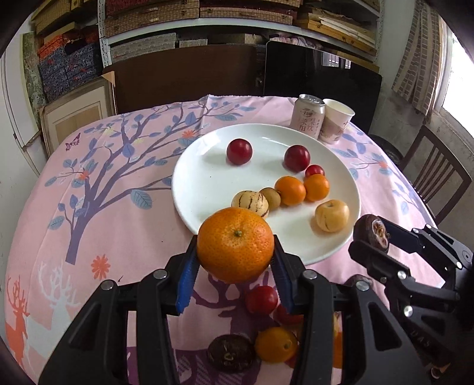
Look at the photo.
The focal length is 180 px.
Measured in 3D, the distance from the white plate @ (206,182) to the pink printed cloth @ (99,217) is 169 mm.
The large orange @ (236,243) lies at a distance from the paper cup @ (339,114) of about 339 mm.
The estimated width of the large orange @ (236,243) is 43 mm.
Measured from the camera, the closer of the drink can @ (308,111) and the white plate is the white plate.
